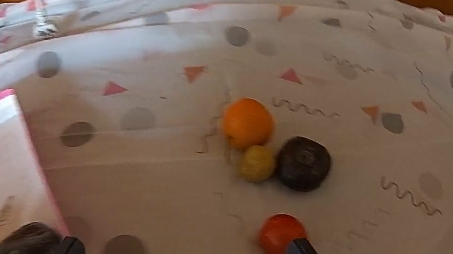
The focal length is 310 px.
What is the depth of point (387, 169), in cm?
22.9
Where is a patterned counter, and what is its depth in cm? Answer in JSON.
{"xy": [187, 59], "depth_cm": 32.6}
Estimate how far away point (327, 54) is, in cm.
33.5
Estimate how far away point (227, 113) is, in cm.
23.5
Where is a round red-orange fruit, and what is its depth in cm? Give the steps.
Location: (280, 235)
Endpoints: (263, 251), (297, 218)
Span in the image = √((297 - 263)² + (251 - 218)²) = 47 px
True span ≈ 2.9 cm
Distance = focal length × true span / span in the image = 310 × 2.9 / 47 = 19.1 cm
